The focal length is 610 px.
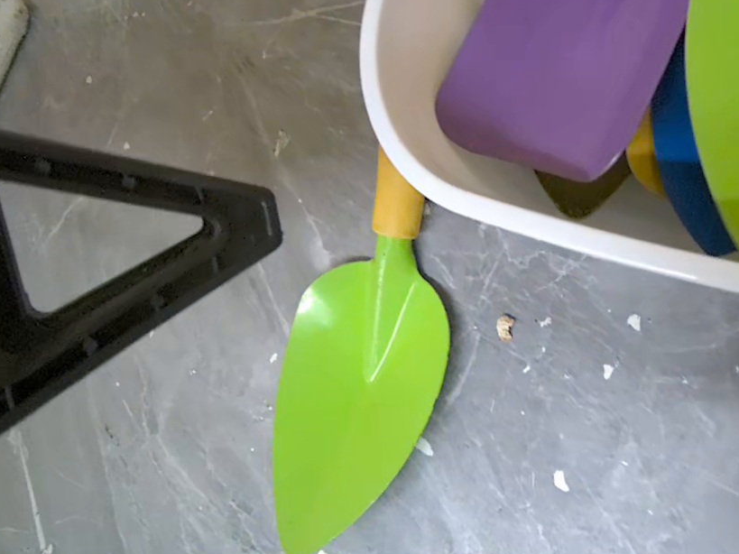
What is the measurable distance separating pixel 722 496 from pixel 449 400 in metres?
0.098

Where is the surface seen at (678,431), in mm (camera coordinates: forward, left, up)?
(176, -97, -46)

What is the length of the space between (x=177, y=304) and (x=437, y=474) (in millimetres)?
112

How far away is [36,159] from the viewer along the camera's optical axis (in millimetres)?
150

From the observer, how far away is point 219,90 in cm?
31.2

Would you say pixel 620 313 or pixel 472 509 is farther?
pixel 472 509

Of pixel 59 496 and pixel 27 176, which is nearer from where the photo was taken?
pixel 27 176

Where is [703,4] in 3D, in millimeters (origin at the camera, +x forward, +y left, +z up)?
(144, -88, 68)

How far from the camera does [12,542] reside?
36.3 centimetres

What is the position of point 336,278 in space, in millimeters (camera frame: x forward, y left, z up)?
(255, 10, 0)

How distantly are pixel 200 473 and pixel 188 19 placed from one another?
20.0cm

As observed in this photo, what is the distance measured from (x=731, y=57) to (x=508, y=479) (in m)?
0.146

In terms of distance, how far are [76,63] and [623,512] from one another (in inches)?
13.71

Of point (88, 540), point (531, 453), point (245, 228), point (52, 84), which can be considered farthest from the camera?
point (52, 84)

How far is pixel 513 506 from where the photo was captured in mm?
207

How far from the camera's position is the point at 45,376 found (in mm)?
153

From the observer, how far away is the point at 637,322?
0.187m

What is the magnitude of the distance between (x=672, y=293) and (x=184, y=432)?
220mm

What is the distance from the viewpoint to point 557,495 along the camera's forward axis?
0.198m

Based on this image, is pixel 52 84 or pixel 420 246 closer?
pixel 420 246

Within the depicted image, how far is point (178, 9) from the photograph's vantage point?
13.16 inches

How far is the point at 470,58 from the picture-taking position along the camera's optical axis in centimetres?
18.9

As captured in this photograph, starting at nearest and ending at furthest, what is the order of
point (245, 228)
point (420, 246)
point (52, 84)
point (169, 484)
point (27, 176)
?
point (27, 176) < point (245, 228) < point (420, 246) < point (169, 484) < point (52, 84)
